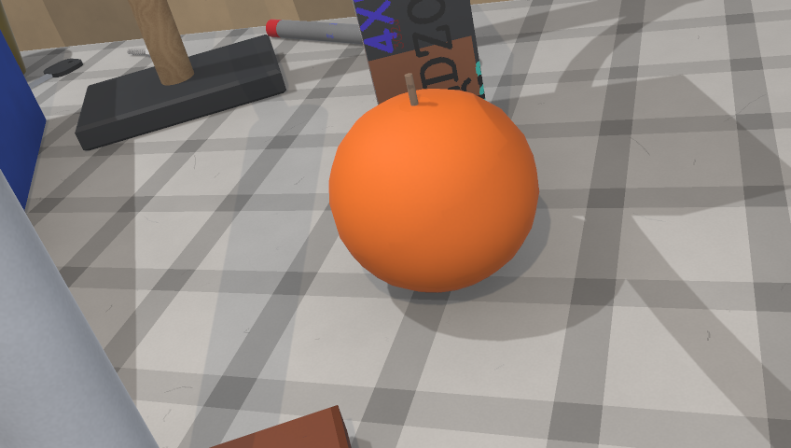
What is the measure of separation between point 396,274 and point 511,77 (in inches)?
7.45

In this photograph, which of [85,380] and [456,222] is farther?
[456,222]

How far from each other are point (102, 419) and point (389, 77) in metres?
0.175

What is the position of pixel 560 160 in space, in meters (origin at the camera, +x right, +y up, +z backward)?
(0.069, 0.027, -0.325)

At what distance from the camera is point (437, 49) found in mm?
277

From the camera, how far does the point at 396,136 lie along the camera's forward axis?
236mm

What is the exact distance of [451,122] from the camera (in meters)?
0.236

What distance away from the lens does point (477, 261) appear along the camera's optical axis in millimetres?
241

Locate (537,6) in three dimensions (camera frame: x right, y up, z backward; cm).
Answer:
(8.8, 13.4, -47.7)

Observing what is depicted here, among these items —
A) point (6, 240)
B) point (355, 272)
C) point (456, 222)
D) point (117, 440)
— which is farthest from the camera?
point (355, 272)

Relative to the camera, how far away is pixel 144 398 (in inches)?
10.12

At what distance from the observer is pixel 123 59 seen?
563mm

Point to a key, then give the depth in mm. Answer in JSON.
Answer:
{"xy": [58, 70], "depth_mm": 563}

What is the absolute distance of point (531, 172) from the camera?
0.247m

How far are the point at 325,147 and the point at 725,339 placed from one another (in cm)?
21.4

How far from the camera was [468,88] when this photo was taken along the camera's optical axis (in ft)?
0.941

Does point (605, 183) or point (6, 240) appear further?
point (605, 183)

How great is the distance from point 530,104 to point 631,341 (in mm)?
168
